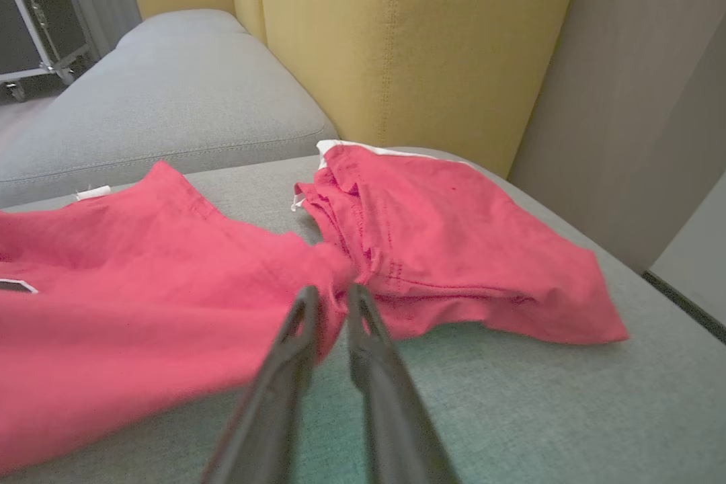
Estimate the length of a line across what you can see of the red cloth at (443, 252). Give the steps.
Actual size ~ 15.8 cm
Opposite edges: (321, 231), (604, 280)
Apparent size = sqrt((604 - 321)**2 + (280 - 231)**2) = 287 px
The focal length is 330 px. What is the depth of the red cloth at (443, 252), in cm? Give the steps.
Depth = focal length * actual size / apparent size = 330 * 15.8 / 287 = 18.2 cm
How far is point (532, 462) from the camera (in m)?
0.14
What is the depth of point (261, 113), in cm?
55.1
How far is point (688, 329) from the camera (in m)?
0.19
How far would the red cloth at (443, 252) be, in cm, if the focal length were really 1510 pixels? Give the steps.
Depth = focal length * actual size / apparent size = 1510 * 15.8 / 287 = 83.1 cm
